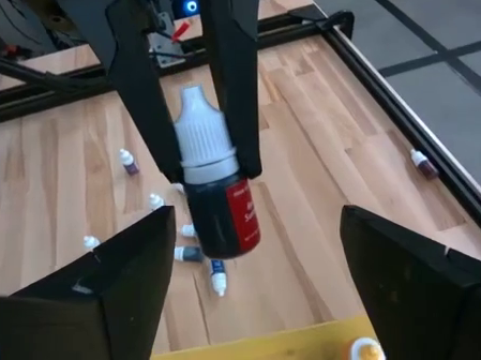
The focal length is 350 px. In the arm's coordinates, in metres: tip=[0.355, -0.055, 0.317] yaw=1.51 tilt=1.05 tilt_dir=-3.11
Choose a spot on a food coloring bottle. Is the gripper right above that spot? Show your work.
Food coloring bottle: at (218, 189)
Spot straight below the gripper: (266, 223)
Offset right in the image: about -0.011 m
Offset up in the image: about -0.002 m
Image right, in the arm's axes = (cos(yaw), sin(yaw)) = (cos(1.51), sin(1.51)) = (0.061, 0.998)
Image up, in the arm's axes = (-sin(yaw), cos(yaw)) = (-0.998, 0.061)
Move = offset right * image right + offset up * image up = -0.011 * (0.061, 0.998) + (-0.002) * (-0.998, 0.061) = (0.001, -0.011) m
Goal = tip + move = (0.355, -0.055) + (0.001, -0.011) = (0.356, -0.066) m
Length of the move = sqrt(0.001^2 + (-0.011)^2) = 0.011 m
Lined up (within 0.02 m)? 0.011 < 0.02, so yes
